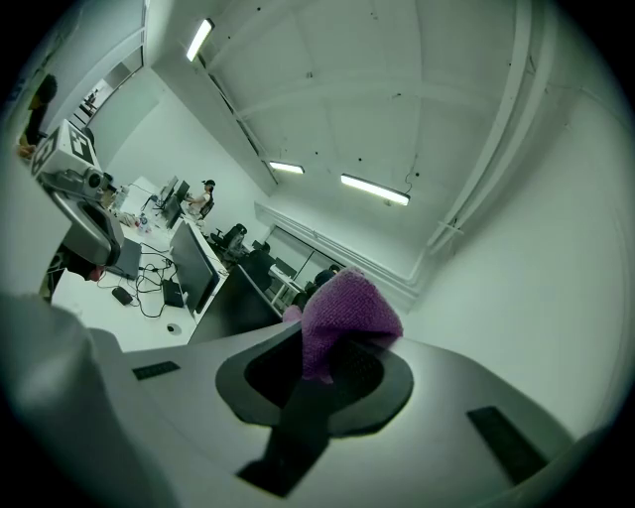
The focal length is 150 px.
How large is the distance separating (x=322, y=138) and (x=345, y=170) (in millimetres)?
839

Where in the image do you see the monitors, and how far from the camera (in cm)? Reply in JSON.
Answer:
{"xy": [194, 263], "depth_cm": 68.4}

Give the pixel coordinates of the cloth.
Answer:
(342, 316)

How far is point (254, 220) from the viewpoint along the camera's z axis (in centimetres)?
523.4

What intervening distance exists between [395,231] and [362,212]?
95.9 centimetres

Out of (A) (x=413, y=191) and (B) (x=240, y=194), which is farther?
(B) (x=240, y=194)

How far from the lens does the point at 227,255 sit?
154.39 inches

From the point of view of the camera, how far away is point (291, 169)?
10.449ft

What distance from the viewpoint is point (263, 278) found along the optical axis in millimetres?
1363

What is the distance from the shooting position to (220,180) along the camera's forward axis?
368.9 cm

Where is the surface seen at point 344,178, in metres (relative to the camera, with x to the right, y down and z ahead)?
(0.463, -1.209, 2.407)

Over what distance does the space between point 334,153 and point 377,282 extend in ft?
9.69

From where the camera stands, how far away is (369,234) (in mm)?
3470

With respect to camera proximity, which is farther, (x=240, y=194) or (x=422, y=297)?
(x=240, y=194)

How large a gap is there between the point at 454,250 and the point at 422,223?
0.90 metres

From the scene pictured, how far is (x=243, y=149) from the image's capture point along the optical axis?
12.551 feet

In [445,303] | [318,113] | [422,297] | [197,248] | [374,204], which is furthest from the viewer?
[374,204]

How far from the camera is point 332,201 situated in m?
4.16

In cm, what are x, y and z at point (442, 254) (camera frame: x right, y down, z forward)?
(263.7, 12.8, 264.1)
